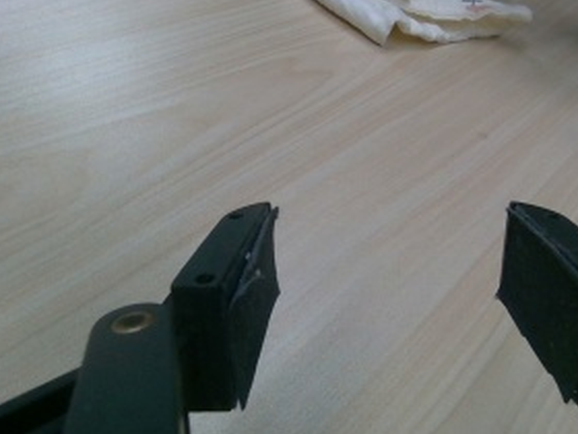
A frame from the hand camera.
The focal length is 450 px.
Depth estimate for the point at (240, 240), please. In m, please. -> 0.085
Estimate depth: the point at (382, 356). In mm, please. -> 157
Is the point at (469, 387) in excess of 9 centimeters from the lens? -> Yes.
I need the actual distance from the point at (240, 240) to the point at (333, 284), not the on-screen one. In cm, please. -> 9.4
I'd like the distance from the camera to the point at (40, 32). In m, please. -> 0.241
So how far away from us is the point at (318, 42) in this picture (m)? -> 0.271
